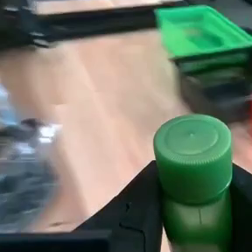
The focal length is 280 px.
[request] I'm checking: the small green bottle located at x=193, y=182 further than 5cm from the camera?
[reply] Yep
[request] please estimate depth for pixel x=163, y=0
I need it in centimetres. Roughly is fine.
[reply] 66
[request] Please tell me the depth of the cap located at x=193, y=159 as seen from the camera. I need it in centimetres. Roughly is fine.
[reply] 7
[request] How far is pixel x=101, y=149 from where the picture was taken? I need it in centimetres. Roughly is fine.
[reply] 34
